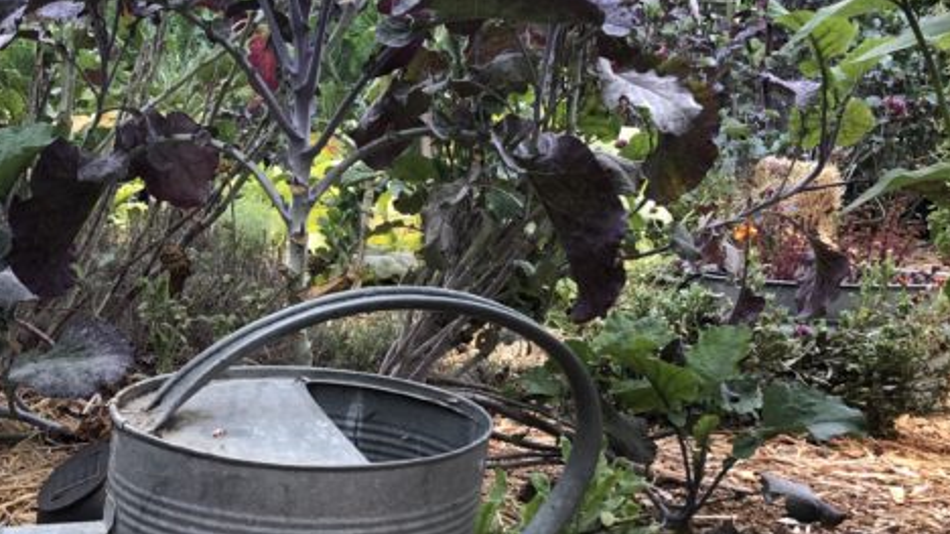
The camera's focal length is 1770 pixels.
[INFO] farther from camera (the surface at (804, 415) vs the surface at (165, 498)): surface at (804, 415)
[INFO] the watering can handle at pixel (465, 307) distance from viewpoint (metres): 1.24
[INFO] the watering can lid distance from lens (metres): 1.27
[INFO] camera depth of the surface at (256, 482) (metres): 1.18
